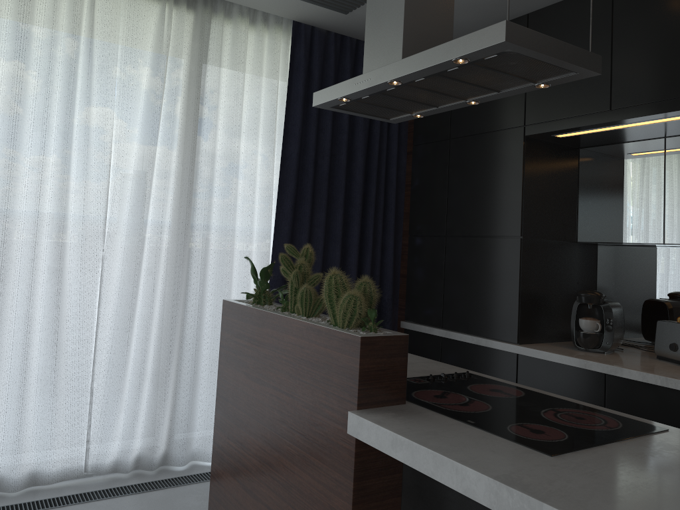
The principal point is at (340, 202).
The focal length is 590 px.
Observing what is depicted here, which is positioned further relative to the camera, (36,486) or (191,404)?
(191,404)

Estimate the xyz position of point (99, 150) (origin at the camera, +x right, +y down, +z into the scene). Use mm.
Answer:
(-1213, -264, 2964)

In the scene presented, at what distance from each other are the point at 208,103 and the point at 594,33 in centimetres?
205

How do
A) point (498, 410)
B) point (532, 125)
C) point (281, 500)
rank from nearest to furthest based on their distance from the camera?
point (498, 410), point (281, 500), point (532, 125)

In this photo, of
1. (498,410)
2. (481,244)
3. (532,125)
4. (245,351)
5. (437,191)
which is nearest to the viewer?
(498,410)

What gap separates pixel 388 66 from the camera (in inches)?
80.8

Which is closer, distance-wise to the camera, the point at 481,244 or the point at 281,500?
the point at 281,500

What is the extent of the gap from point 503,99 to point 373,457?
2.25 m

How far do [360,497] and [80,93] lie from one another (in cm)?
233

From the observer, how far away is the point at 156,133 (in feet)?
10.0

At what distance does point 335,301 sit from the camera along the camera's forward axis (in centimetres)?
183

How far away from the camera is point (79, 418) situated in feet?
9.41

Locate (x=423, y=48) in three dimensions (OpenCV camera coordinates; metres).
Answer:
(0.31, -0.58, 2.21)

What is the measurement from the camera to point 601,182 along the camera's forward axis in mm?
3274

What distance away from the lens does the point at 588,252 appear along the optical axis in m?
3.43

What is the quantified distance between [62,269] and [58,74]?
96cm

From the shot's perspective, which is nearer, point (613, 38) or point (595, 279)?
point (613, 38)

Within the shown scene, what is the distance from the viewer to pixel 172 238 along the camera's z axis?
3167mm

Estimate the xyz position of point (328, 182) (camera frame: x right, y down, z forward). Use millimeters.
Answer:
(-71, -125, 3601)

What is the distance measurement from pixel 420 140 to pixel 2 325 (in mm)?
2580

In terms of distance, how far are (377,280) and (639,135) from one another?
174 centimetres

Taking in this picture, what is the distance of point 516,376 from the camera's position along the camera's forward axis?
3.06 meters

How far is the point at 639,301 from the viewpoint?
3233mm
